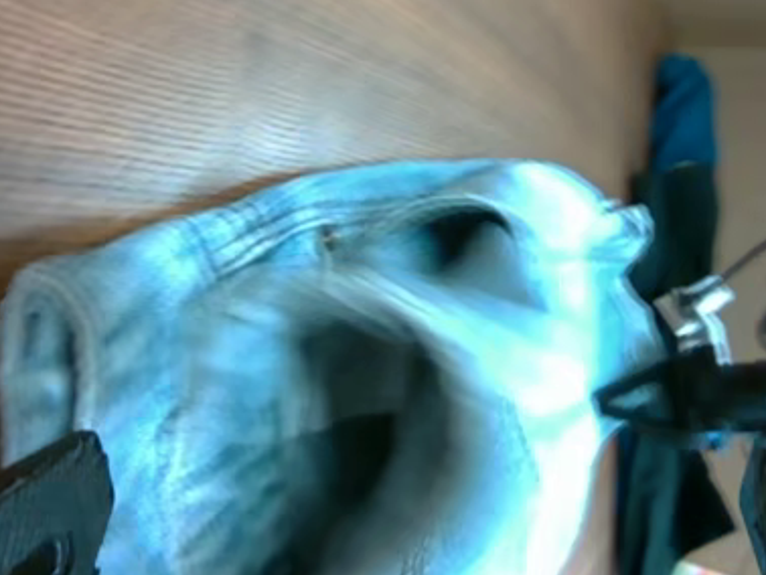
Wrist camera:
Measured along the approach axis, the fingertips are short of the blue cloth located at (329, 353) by 3.4 inches.
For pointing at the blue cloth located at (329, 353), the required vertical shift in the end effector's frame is down.
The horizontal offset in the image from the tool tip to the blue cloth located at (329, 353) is 1.1 inches to the left.
